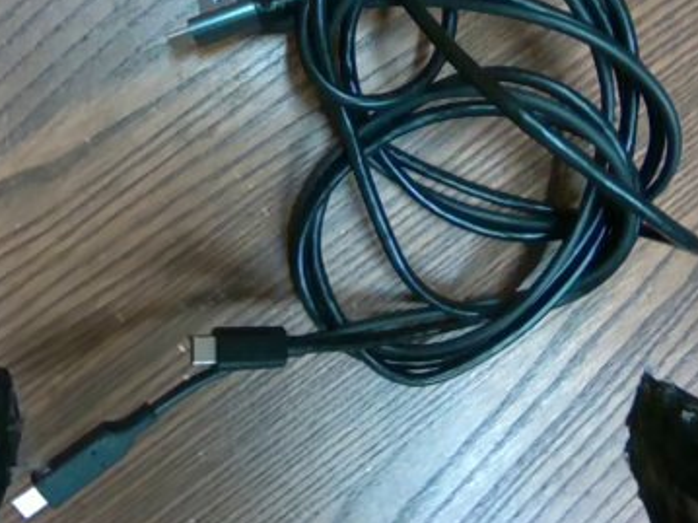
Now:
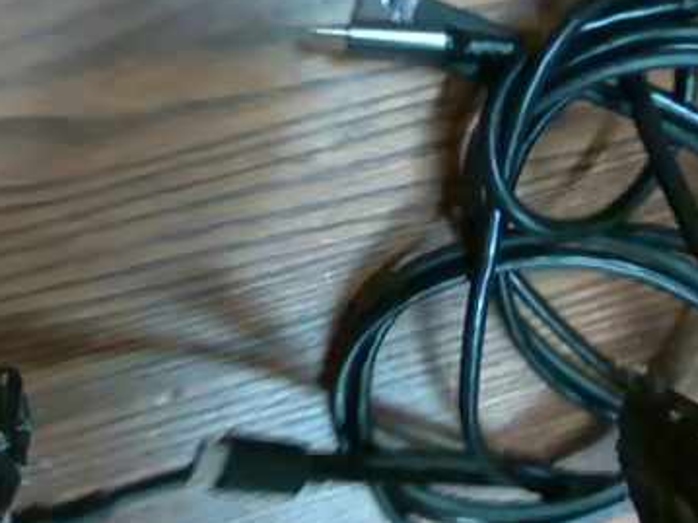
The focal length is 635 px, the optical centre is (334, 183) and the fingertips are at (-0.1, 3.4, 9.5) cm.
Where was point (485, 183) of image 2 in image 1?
[321, 90]
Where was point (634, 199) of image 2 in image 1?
[435, 59]
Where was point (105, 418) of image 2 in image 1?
[147, 376]
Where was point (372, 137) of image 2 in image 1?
[252, 98]
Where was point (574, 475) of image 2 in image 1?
[520, 292]
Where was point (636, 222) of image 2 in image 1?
[441, 77]
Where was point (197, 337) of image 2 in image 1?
[189, 290]
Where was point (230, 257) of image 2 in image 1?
[188, 223]
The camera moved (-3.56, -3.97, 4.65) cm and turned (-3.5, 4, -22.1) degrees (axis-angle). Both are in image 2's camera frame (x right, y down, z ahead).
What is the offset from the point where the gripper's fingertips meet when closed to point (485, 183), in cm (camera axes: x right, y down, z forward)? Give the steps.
Same point in image 1: (321, 90)
Lens distortion: small
Without the rotation = (321, 90) rotated by (3.5, -4, 22.1) degrees = (321, 44)
Shift in x = 321 - 485 = -164 px
Pixels from centre = 321 - 334 = -13 px
Depth = (focal length * move right - pixels from centre * move ahead) / shift = (635 * (-3.56) - (-13) * 4.65) / (-164) = (-2260.6 - (-60.45)) / (-164) = -2200.15 / (-164) = 13.4 cm
Right of the camera = (x - centre x) * depth / focal length = (485 - 334) * 13.4 / 635 = 3.2 cm
Down from the camera = (y - centre y) * depth / focal length = (183 - 183) * 13.4 / 635 = 0.0 cm
Offset = (right, down, depth) - fingertips = (3.2, 0.0, 13.4) - (-0.1, 3.4, 9.5) = (3.3, -3.4, 3.9) cm
If I closed now, would that point be between the fingertips? no
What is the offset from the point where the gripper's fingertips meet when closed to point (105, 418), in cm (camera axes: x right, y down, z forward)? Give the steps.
Same point in image 1: (147, 376)
Lens distortion: small
Without the rotation = (147, 376) rotated by (3.5, -4, 22.1) degrees = (49, 246)
Shift in y = 246 - 418 = -172 px
Pixels from centre = 246 - 183 = 63 px
Depth = (focal length * move down - pixels from centre * move ahead) / shift = (635 * (-3.97) - 63 * 4.65) / (-172) = (-2520.95 - 292.95) / (-172) = -2813.9 / (-172) = 16.4 cm
Right of the camera = (x - centre x) * depth / focal length = (105 - 334) * 16.4 / 635 = -5.9 cm
Down from the camera = (y - centre y) * depth / focal length = (418 - 183) * 16.4 / 635 = 6.1 cm
Offset = (right, down, depth) - fingertips = (-5.9, 6.1, 16.4) - (-0.1, 3.4, 9.5) = (-5.8, 2.7, 6.9) cm
If I closed now, would that point be between the fingertips? no
